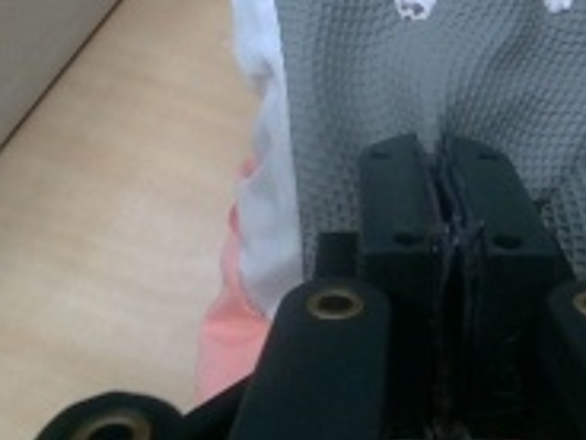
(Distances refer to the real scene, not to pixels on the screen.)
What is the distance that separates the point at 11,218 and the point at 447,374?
0.245 metres

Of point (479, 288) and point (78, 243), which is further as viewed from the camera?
point (78, 243)

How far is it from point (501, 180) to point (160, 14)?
291mm

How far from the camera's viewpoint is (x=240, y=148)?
0.291 metres

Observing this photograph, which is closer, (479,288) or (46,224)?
(479,288)

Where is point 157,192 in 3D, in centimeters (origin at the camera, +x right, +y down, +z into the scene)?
(-5.4, -1.1, 28.7)

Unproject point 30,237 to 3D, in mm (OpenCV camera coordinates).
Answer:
(-103, 6, 286)

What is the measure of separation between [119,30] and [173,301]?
6.18 inches

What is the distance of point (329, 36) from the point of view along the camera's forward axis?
0.392 feet

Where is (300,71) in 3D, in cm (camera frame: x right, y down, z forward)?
(0.1, -2.6, 11.8)

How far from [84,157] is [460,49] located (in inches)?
8.61

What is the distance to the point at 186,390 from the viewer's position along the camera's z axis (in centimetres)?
23.9

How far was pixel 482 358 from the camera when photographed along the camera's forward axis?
3.14 inches

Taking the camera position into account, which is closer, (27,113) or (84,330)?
(84,330)

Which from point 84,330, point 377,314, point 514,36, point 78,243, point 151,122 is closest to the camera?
point 377,314

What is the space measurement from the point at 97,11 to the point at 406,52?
0.836 ft

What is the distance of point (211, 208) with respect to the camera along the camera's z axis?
277 millimetres

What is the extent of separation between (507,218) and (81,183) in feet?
0.797

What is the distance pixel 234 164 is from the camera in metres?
0.288

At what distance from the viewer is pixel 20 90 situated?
31.1 cm

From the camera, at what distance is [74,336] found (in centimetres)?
25.9

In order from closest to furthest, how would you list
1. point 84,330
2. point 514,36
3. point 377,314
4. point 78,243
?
1. point 377,314
2. point 514,36
3. point 84,330
4. point 78,243

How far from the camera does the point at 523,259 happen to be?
75mm
